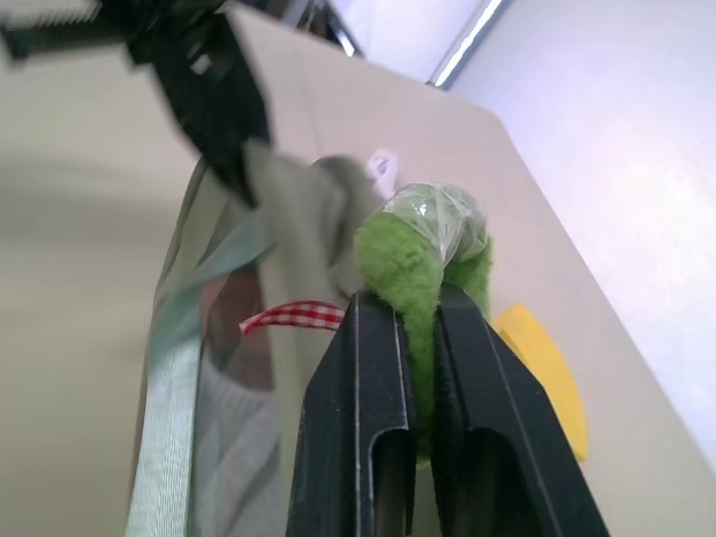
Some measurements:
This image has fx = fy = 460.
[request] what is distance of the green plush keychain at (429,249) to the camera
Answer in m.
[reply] 0.079 metres
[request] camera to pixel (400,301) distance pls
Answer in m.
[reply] 0.073 metres
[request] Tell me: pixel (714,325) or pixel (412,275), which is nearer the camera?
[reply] Pixel (412,275)
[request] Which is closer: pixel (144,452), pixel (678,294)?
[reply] Pixel (144,452)
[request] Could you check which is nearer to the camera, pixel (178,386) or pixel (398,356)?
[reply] Pixel (398,356)
